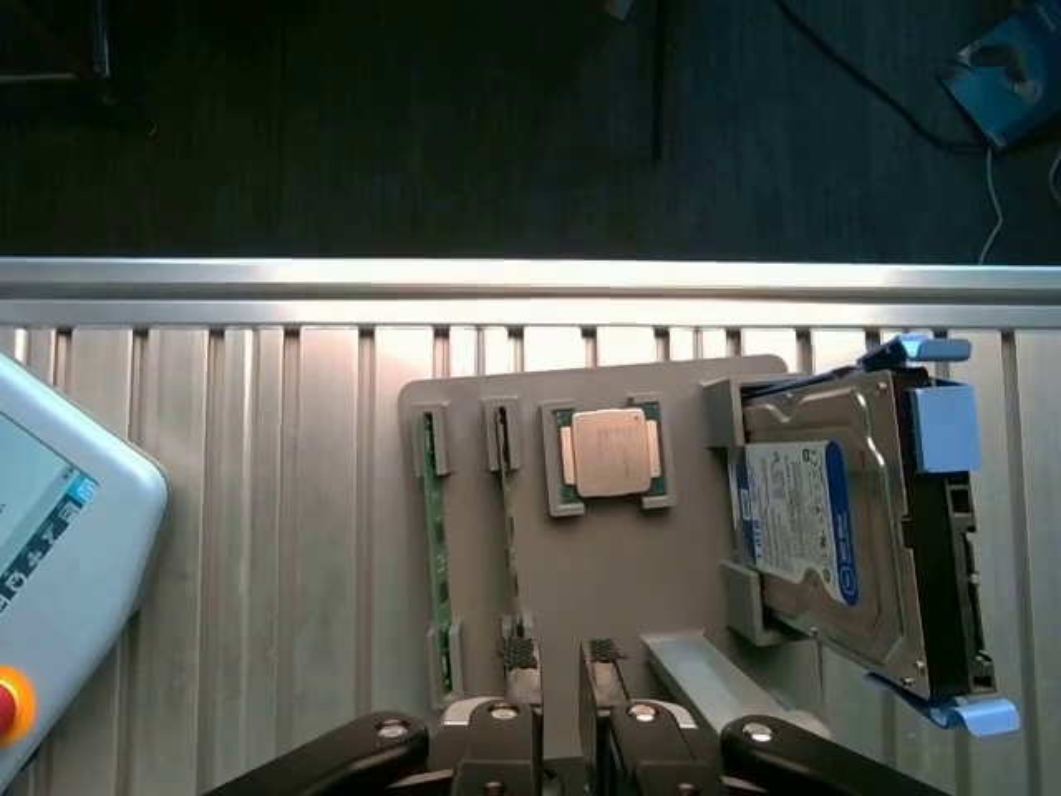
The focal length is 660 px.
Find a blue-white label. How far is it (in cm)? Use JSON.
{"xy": [793, 504], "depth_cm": 26.9}
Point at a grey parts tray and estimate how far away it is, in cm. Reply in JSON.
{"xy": [620, 567], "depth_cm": 33.9}
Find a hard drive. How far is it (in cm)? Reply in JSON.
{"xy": [852, 529], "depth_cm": 22.5}
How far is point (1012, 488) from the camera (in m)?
0.363
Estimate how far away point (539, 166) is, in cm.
124.3
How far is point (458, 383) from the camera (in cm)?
34.4
